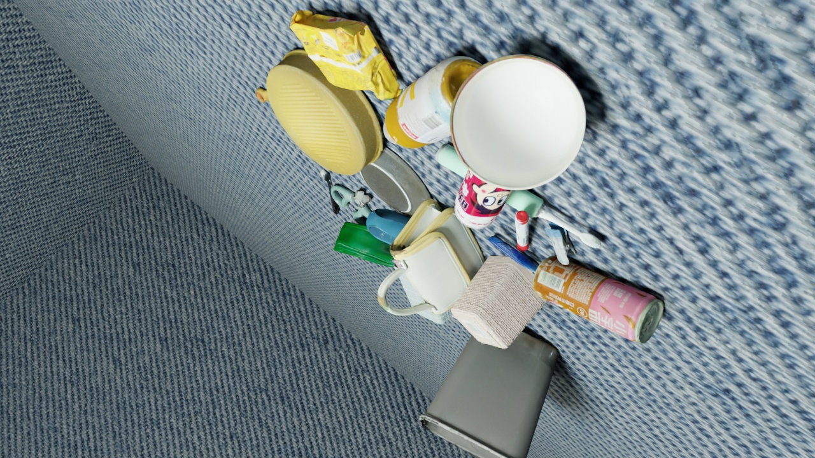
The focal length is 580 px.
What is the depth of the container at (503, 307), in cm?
87.7
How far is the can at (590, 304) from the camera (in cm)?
70.8
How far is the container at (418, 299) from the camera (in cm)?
101.6
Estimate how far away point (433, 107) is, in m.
0.59
